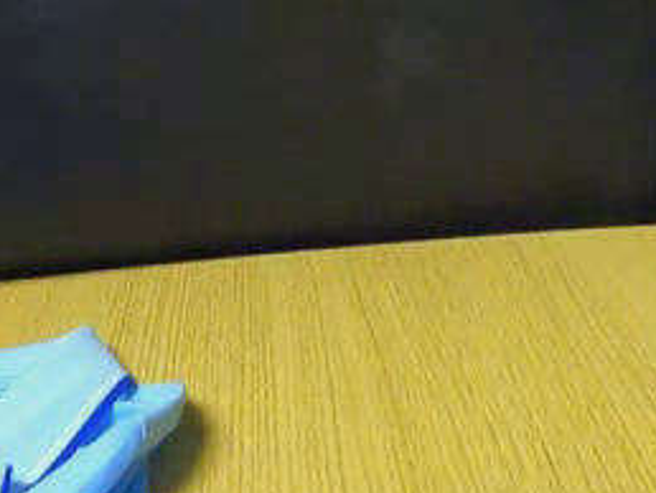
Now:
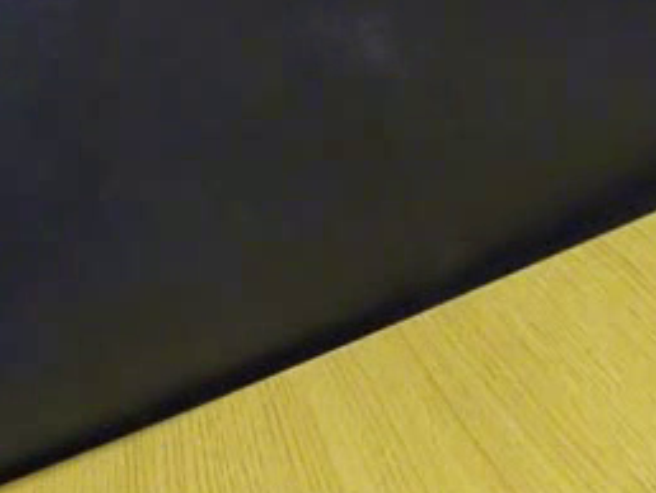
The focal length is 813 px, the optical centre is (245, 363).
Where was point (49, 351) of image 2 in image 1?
[101, 193]
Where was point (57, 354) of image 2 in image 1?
[105, 196]
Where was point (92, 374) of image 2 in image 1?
[123, 218]
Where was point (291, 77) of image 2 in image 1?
[333, 60]
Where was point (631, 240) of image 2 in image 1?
[530, 239]
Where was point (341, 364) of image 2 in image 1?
[294, 260]
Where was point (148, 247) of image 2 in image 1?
[197, 142]
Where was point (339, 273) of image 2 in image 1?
[316, 200]
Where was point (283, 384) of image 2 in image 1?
[250, 262]
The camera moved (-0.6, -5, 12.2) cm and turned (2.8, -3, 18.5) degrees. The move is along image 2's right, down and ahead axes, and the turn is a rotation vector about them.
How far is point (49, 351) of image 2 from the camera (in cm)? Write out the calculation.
In image 1: (101, 193)
Lens distortion: too large to triangulate
Depth by eye ≈ 29.4 cm
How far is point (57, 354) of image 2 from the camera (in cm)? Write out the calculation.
In image 1: (105, 196)
Lens distortion: too large to triangulate
Depth by eye ≈ 29.5 cm
